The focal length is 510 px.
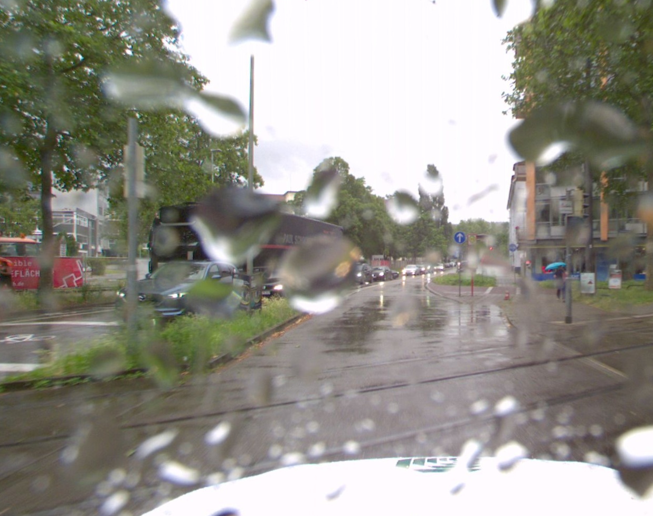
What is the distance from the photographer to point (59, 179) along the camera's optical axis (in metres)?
25.1

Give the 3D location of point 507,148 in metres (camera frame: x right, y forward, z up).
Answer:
(4.78, 12.81, 2.85)

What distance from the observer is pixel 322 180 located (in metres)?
68.8

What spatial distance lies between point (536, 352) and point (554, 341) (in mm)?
1376

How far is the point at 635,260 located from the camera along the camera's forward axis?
31204mm

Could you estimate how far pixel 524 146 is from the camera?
12678mm

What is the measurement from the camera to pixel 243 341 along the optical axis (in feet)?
32.3

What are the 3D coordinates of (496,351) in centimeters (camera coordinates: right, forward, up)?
(306, 874, -165)

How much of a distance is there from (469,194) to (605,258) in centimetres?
1558

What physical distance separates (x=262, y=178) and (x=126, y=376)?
33.2 m

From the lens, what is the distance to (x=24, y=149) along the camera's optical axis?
21932 millimetres

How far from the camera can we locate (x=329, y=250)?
107 feet

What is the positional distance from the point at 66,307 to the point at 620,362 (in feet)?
61.4

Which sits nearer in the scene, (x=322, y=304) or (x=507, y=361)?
(x=507, y=361)

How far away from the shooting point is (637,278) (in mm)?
31529

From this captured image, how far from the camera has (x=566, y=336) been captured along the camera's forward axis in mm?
10179

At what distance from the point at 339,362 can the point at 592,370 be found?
12.7ft

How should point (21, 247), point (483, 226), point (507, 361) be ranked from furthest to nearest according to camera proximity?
point (21, 247), point (483, 226), point (507, 361)

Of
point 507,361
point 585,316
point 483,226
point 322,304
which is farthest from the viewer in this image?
point 483,226

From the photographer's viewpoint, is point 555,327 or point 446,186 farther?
point 446,186

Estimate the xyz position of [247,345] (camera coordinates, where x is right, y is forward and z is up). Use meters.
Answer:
(-1.34, 9.83, -1.58)

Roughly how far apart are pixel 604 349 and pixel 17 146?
21.1m

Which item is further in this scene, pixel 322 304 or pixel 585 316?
pixel 322 304
